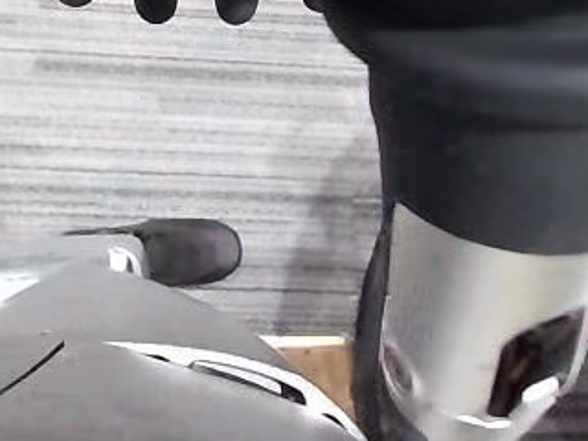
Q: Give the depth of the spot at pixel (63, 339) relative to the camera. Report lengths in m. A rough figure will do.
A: 0.15 m from the camera.
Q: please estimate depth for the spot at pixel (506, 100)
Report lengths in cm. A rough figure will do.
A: That's 6 cm.
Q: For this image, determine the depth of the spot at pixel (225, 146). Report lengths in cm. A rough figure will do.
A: 57 cm or so.
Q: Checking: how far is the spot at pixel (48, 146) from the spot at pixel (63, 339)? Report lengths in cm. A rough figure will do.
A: ~43 cm
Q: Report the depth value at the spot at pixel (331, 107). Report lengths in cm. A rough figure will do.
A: I'd estimate 59 cm.
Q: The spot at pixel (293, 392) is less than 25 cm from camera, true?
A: Yep.
